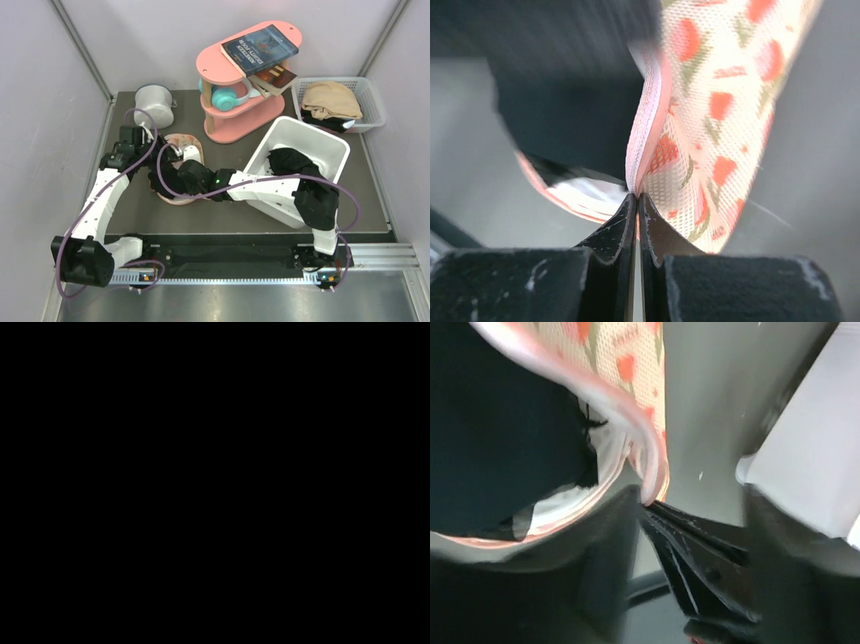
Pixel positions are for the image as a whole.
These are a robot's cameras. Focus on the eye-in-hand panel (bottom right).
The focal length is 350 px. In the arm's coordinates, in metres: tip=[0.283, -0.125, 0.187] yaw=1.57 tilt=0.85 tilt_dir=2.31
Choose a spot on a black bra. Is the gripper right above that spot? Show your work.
Black bra: pixel (479, 411)
Spot straight below the gripper: (571, 425)
Offset right in the image ≈ -0.057 m
Offset up in the image ≈ 0.023 m
Image right, in the arm's axes = (cos(yaw), sin(yaw)) = (cos(1.57), sin(1.57)) = (0.001, 1.000)
Image up, in the arm's axes = (-sin(yaw), cos(yaw)) = (-1.000, 0.001)
Move = offset right × image right + offset up × image up = -0.057 × (0.001, 1.000) + 0.023 × (-1.000, 0.001) = (-0.023, -0.057) m
New position = tip + move = (0.283, -0.125) + (-0.023, -0.057) = (0.260, -0.182) m
Distance to move = √((-0.023)² + (-0.057)²) = 0.061 m
Lined up (within 0.02 m)? 0.061 ≥ 0.02, so no
